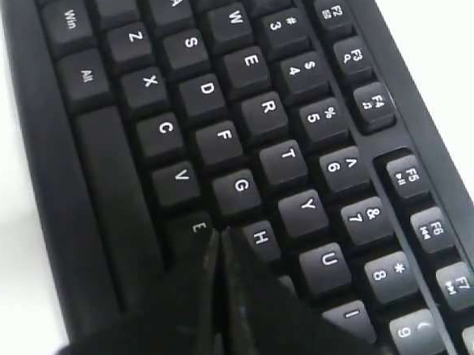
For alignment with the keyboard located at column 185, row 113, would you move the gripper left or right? left
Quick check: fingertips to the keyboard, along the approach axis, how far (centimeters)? ~4.0 centimetres
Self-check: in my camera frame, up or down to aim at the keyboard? up
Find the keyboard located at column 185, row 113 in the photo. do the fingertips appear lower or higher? lower
